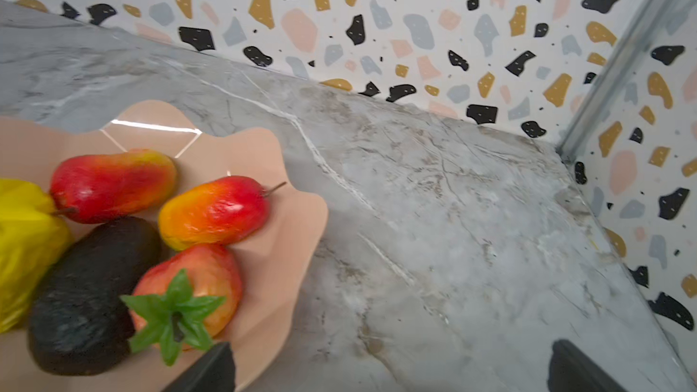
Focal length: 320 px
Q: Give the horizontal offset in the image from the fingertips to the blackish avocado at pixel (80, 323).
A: 15.6 centimeters left
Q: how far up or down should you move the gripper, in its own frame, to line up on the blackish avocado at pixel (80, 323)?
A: 4.9 centimeters down
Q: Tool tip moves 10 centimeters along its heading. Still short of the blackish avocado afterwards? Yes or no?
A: No
